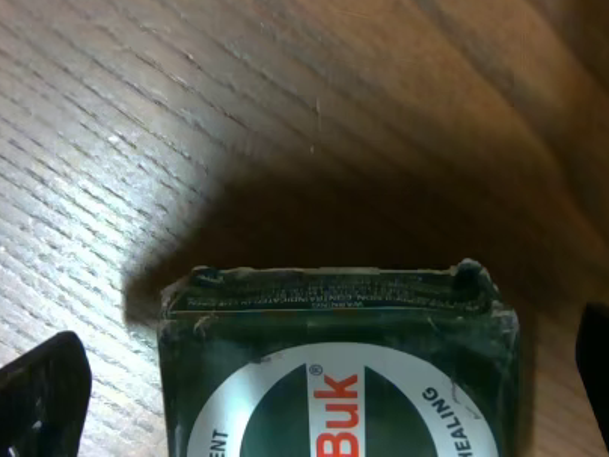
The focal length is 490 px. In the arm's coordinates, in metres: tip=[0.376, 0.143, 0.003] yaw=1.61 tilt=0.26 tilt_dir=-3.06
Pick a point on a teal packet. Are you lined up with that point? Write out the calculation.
Teal packet: pixel (329, 361)
Where the gripper would land: (315, 362)
Error right in the picture ≈ 0.003 m
Error up in the picture ≈ 0.007 m
Picture right, in the arm's axes = (cos(yaw), sin(yaw)) = (cos(1.61), sin(1.61)) = (-0.039, 0.999)
Picture up, in the arm's axes = (-sin(yaw), cos(yaw)) = (-0.999, -0.039)
Move = error right * picture right + error up * picture up = 0.003 * (-0.039, 0.999) + 0.007 * (-0.999, -0.039) = (-0.007, 0.003) m
Goal = tip + move = (0.376, 0.143) + (-0.007, 0.003) = (0.369, 0.146) m
Distance to move = sqrt((-0.007)^2 + 0.003^2) = 0.008 m
Lined up (within 0.02 m)? 0.008 < 0.02, so yes
